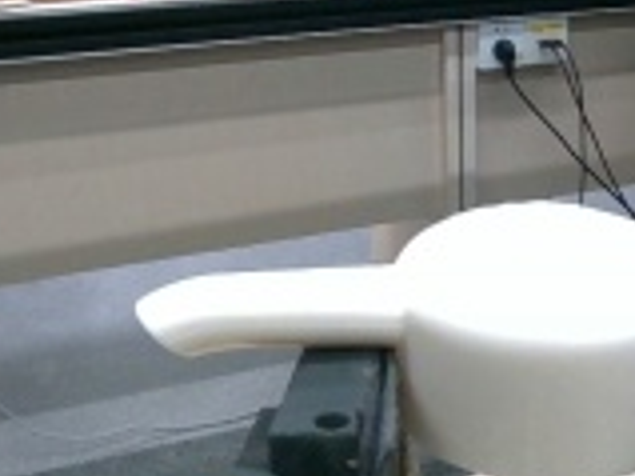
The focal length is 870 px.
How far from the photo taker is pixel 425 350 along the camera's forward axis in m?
0.09

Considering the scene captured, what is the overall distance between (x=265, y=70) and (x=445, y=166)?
14.25 inches

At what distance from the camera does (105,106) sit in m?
1.42

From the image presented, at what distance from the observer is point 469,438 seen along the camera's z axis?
0.08 metres

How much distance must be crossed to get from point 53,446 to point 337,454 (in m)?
1.66

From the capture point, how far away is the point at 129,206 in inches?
58.44

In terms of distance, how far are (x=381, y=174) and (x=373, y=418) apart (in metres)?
1.48

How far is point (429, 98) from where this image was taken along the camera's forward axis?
1.51m

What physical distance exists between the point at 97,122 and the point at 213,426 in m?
0.59

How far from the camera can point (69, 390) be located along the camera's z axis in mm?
1806

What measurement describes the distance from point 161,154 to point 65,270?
252mm

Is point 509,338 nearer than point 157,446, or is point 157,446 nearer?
point 509,338

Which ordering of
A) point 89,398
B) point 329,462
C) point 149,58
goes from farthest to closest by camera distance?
point 89,398
point 149,58
point 329,462

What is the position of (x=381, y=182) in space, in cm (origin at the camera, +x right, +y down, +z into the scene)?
(11.7, -9.8, 155.8)

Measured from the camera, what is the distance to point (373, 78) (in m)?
1.48

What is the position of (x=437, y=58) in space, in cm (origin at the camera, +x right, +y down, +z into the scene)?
(20.7, -30.5, 148.8)

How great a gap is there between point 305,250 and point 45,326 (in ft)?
2.04

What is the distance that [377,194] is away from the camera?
156.7cm

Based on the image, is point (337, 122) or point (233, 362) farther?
point (233, 362)

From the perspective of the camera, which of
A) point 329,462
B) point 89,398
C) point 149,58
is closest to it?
point 329,462

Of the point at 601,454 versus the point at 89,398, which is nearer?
the point at 601,454

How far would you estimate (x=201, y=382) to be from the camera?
179.4cm

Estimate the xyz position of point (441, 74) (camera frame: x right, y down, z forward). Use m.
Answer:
(0.216, -0.281, 1.500)
